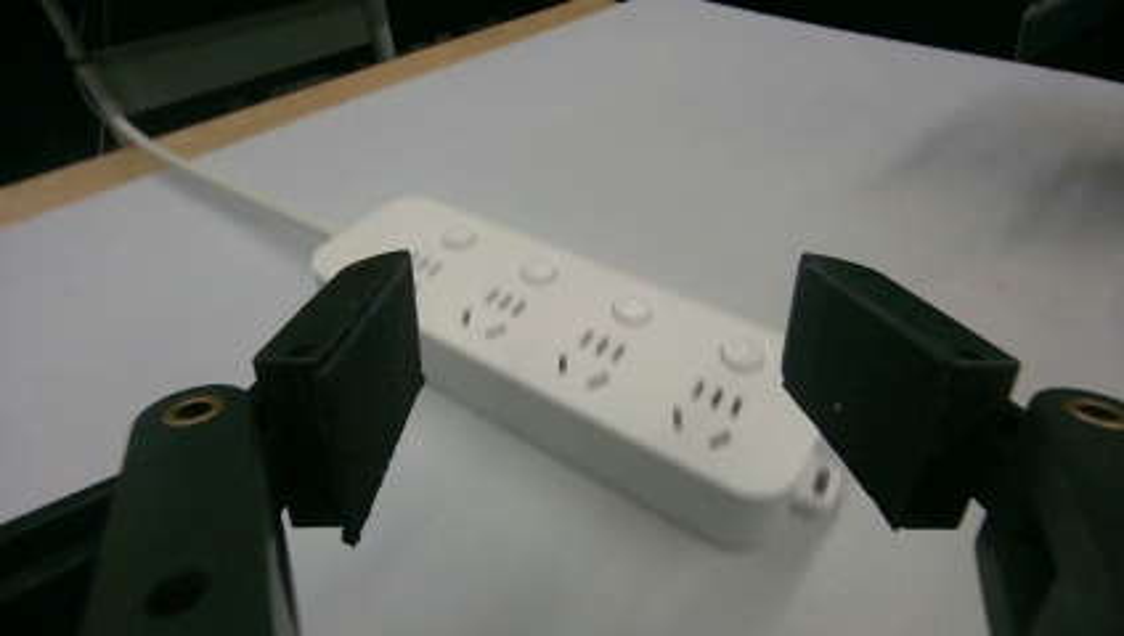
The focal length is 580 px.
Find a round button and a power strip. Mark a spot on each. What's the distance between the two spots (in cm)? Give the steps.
Round button: at (743, 351), depth: about 19.8 cm
Power strip: at (621, 374), depth: about 19.2 cm
Offset across the image: about 4.3 cm
Depth offset = 19.8 - 19.2 = 0.6 cm
Total distance = sqrt(offset across the image^2 + depth offset^2) = sqrt(4.3^2 + 0.6^2) = 4.3 cm
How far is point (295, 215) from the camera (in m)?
0.288
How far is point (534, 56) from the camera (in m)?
0.498
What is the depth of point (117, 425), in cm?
21.5
